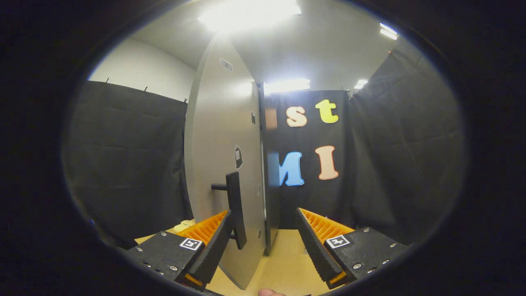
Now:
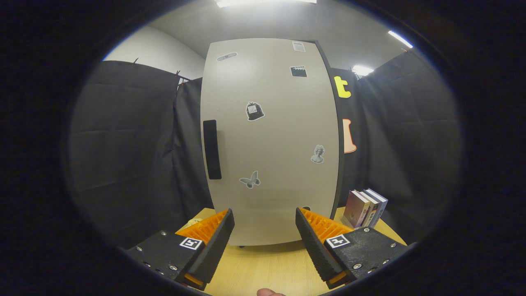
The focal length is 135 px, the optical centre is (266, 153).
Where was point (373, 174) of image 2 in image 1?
[357, 200]
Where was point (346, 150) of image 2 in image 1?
[328, 175]
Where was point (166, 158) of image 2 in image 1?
[174, 174]
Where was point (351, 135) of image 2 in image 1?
[334, 162]
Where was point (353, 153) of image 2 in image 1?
[334, 179]
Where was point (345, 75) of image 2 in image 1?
[334, 97]
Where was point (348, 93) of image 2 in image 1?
[335, 118]
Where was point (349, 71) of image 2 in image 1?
[341, 91]
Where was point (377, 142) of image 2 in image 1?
[363, 166]
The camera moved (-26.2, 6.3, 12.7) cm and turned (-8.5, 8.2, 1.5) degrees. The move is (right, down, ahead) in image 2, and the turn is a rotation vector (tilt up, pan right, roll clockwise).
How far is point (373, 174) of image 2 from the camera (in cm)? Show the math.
Same point in image 1: (357, 200)
Lens distortion: too large to triangulate
Depth by eye ≈ 79.7 cm
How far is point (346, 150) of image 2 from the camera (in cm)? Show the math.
Same point in image 1: (328, 175)
Lens distortion: too large to triangulate
Depth by eye ≈ 87.9 cm
